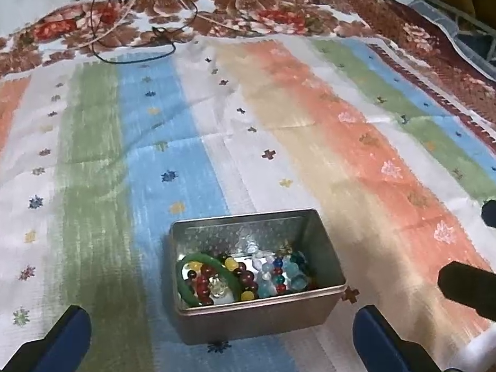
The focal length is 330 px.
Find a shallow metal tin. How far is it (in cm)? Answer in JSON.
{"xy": [240, 234], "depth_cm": 31.6}
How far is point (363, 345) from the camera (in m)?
0.10
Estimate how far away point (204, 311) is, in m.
0.24
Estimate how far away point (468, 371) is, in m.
0.24
